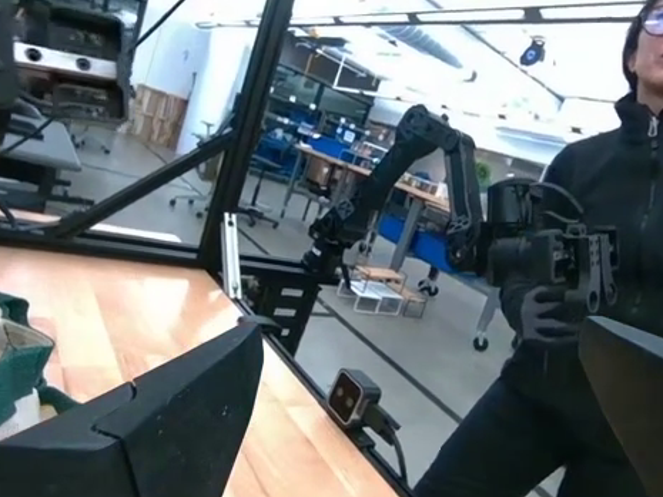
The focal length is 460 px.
Q1. What's the camera depth reading for the person at pixel (658, 208) (metres)? Use a full sentence.
A1. The image puts the person at pixel (658, 208) at a depth of 0.57m.

Q2. please estimate depth for point (402, 352)
I need it in metres. Use a full sentence.
A2. Along the camera's viewing axis, point (402, 352) is 3.02m out.

Q3. distance from camera to point (451, 353) (metres)? Use a full sentence.
A3. The range from the camera to point (451, 353) is 3.23m.

Q4. Say the depth of point (615, 467). I need it in metres. Use a full sentence.
A4. Seen from the camera, point (615, 467) lies at a depth of 0.61m.

Q5. Need depth of point (411, 362) from the camera. I need it in metres. Use a full sentence.
A5. The camera sees point (411, 362) at a depth of 2.90m.

Q6. Is it point (14, 89) or point (494, 368) that's farther from the camera? Use a full sentence.
A6. Of point (14, 89) and point (494, 368), the one farther from the camera is point (494, 368).

